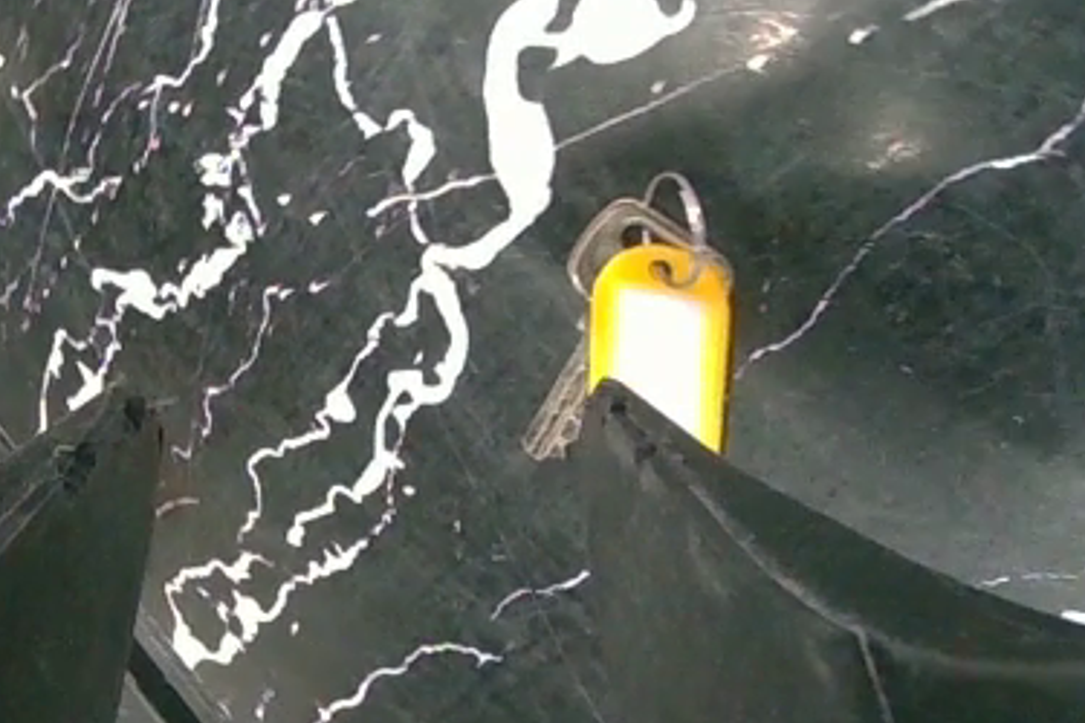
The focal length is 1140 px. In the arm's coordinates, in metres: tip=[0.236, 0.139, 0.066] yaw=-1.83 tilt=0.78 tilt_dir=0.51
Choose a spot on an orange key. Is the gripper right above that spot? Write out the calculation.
Orange key: pixel (658, 345)
Spot straight below the gripper: (555, 284)
Offset right in the image ≈ 0.021 m
Offset up in the image ≈ -0.005 m
Image right, in the arm's axes = (cos(yaw), sin(yaw)) = (cos(-1.83), sin(-1.83)) = (-0.256, -0.967)
Image up, in the arm's axes = (-sin(yaw), cos(yaw)) = (0.967, -0.256)
Move = offset right × image right + offset up × image up = 0.021 × (-0.256, -0.967) + (-0.005) × (0.967, -0.256) = (-0.010, -0.019) m
Target = tip + move = (0.236, 0.139) + (-0.010, -0.019) = (0.226, 0.120) m
Distance to move = √((-0.010)² + (-0.019)²) = 0.021 m
Lined up (within 0.02 m)? 0.021 ≥ 0.02, so no
